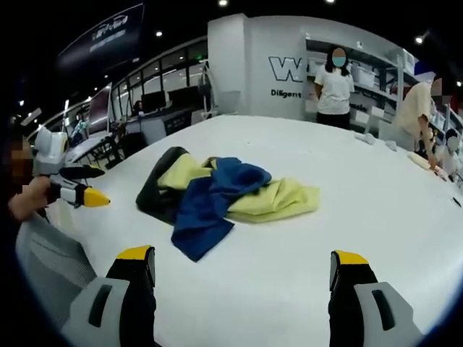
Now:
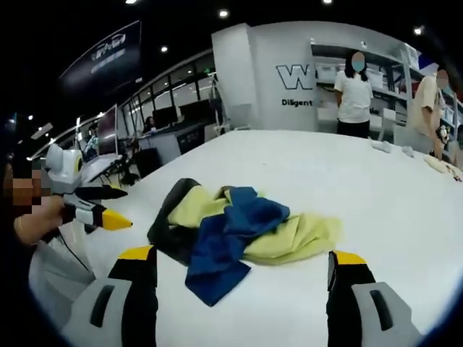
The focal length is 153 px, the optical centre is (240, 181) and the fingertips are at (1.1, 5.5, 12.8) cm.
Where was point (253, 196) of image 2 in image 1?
[237, 163]
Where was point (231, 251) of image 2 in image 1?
[215, 209]
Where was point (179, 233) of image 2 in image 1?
[167, 196]
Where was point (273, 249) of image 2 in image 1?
[255, 206]
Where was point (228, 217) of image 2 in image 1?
[213, 178]
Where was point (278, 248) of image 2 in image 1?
[260, 206]
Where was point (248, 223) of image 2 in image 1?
[232, 184]
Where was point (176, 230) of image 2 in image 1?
[165, 194]
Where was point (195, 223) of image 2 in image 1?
[183, 184]
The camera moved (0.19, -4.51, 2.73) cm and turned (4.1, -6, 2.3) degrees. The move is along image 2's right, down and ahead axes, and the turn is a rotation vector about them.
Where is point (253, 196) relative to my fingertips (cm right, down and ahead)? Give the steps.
Match in image 1: (237, 163)
Lens distortion: small
With the camera's turn undone = (237, 163) rotated by (-4.1, 6, -2.3) degrees = (253, 174)
Disparity in y = 174 - 196 = -22 px
Pixels from centre = 174 - 181 = -7 px
Depth = (focal length * move down - pixels from centre * move ahead) / disparity = (153 * (-4.51) - (-7) * 2.73) / (-22) = (-690.03 - (-19.11)) / (-22) = -670.92 / (-22) = 30.5 cm
Right of the camera ~ 2.7 cm
Down from the camera ~ 3.1 cm
From the fingertips = (right, down, depth) - fingertips = (2.7, 3.1, 30.5) - (1.1, 5.5, 12.8) = (1.6, -2.4, 17.7) cm
Between the fingers? no
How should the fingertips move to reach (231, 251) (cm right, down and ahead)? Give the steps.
Match in image 1: (215, 209)
Lens distortion: too large to triangulate
Estimated depth ~ 21.9 cm
Right of the camera ~ -1.4 cm
Down from the camera ~ 11.0 cm
From the fingertips = (right, down, depth) - fingertips = (-1.4, 11.0, 21.9) - (1.1, 5.5, 12.8) = (-2.5, 5.5, 9.1) cm
Between the fingers? no
